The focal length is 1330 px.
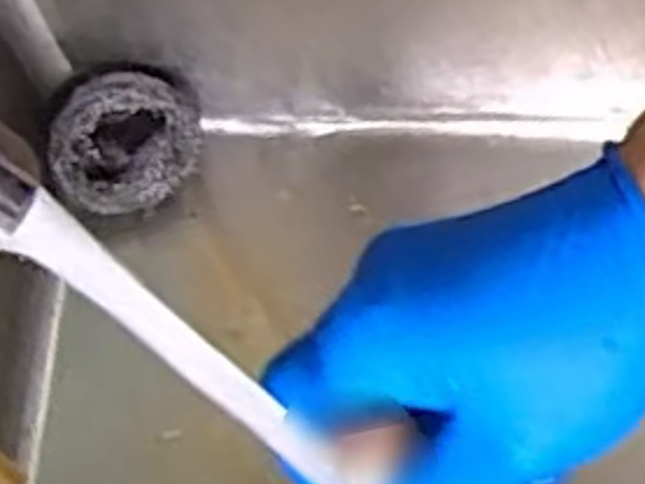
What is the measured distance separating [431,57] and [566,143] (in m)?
0.094

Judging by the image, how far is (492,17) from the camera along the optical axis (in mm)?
623

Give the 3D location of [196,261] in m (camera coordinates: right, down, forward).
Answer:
(-0.065, 0.010, 0.697)

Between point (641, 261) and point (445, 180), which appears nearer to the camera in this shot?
point (641, 261)

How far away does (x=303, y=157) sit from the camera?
704mm

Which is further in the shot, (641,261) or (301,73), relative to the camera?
(301,73)

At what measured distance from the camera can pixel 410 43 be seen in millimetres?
649

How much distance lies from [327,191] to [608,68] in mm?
160

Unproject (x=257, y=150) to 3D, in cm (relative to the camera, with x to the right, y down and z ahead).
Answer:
(-3.4, -4.8, 70.4)

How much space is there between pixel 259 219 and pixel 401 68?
11.0cm

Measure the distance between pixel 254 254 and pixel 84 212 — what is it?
3.51 inches

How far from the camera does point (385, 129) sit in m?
0.703

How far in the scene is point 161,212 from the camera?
69.5 centimetres

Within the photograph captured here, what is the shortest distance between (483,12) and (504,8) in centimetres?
1.1

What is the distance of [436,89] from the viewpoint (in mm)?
682

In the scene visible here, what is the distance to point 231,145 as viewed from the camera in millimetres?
704

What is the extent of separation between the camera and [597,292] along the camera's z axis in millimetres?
326

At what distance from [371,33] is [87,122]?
5.86 inches

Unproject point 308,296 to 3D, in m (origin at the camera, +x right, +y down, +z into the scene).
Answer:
(-0.007, 0.029, 0.702)

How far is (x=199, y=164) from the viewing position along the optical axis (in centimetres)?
69.7
